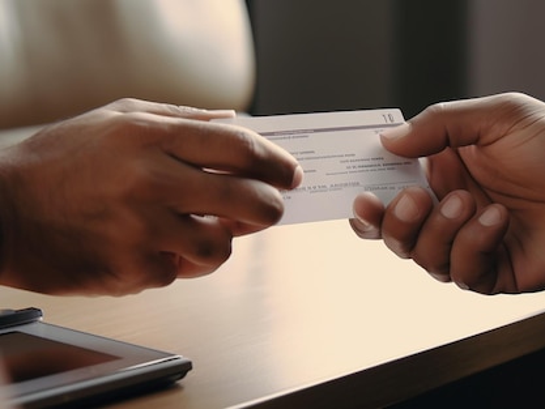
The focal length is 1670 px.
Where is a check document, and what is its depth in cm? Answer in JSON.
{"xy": [337, 161], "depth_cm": 98.7}
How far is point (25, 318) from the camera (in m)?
0.969
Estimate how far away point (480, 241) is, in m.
1.044
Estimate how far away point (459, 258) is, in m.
1.052
